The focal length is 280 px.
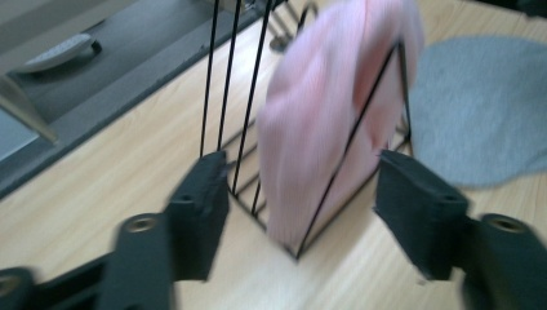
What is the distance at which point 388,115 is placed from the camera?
0.712ft

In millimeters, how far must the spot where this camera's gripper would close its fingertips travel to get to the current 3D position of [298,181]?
57

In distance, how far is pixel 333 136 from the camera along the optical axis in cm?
14.5

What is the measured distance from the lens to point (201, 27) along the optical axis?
1.57 m

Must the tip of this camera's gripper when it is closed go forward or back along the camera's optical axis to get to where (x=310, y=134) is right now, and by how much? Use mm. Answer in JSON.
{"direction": "forward", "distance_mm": 35}

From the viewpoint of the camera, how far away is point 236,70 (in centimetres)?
42.8

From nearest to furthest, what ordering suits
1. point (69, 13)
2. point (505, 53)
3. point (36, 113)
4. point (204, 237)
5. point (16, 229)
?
point (204, 237) < point (16, 229) < point (505, 53) < point (69, 13) < point (36, 113)

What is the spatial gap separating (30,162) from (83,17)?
63.9 cm

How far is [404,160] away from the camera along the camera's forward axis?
90 mm

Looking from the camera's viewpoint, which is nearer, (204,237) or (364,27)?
(204,237)

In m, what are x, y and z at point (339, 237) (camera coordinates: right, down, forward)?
(0.063, 0.079, 0.269)

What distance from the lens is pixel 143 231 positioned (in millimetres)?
64

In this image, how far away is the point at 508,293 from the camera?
0.05 meters

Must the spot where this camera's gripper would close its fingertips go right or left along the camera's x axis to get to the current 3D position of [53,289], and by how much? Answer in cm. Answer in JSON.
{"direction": "left", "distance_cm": 5.4}

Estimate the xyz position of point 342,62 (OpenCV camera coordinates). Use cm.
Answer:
(3.2, -4.3, 13.1)

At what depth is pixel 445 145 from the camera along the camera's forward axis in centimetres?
30.9

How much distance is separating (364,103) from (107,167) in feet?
1.07

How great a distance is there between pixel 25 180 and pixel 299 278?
4.426 ft

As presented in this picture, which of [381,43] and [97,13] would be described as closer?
[381,43]

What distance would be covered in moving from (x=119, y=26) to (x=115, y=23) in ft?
0.15

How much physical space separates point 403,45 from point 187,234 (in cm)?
15.2

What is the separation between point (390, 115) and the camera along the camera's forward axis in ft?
0.71

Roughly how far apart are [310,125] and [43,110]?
1668 millimetres

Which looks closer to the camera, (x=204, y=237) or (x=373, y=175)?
(x=204, y=237)

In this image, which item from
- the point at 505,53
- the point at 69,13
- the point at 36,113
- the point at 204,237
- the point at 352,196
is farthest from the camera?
the point at 36,113

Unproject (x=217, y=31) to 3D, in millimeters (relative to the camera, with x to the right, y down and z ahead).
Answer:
(-311, -677, 1530)

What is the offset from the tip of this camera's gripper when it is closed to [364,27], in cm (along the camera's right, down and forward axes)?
(3.2, -6.6, 1.5)
